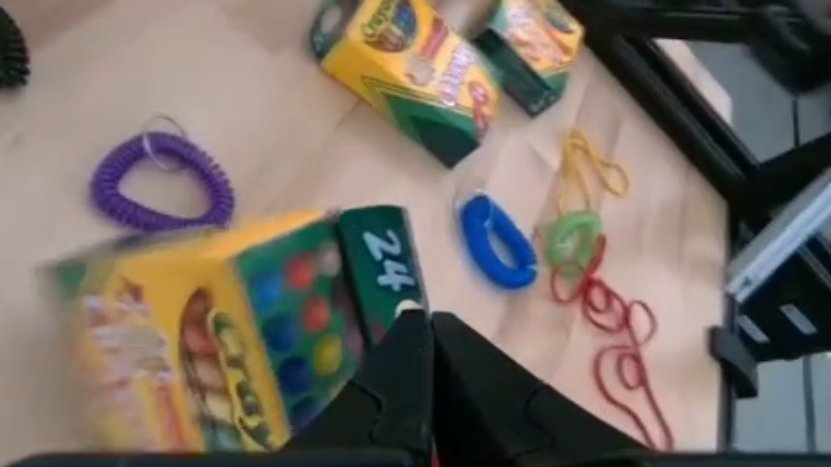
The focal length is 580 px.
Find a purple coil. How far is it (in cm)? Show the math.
Position in the image: (160, 145)
Edge pixels: (90, 187), (225, 176)
Span in the image = √((225 − 90)² + (187 − 176)²) = 135 px
Actual span ≈ 5.4 cm
Distance from the camera = focal length × actual span ÷ span in the image = 580 × 5.4 ÷ 135 = 23.2 cm
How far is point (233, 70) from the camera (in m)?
0.28
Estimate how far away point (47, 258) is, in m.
0.21
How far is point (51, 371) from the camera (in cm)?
19.5
